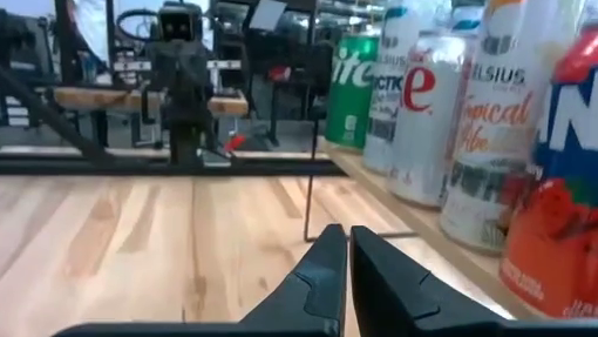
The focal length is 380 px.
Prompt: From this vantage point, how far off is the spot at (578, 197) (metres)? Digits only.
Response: 0.137

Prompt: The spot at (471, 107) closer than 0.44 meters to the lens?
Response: Yes.

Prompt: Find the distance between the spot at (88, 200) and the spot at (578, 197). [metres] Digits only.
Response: 0.619

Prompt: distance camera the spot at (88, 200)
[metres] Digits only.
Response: 0.588

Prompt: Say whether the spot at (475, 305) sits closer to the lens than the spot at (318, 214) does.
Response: Yes.

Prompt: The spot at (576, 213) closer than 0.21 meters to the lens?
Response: Yes.

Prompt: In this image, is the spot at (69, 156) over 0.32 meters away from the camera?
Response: Yes.

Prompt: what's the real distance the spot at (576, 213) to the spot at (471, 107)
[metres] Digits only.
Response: 0.087

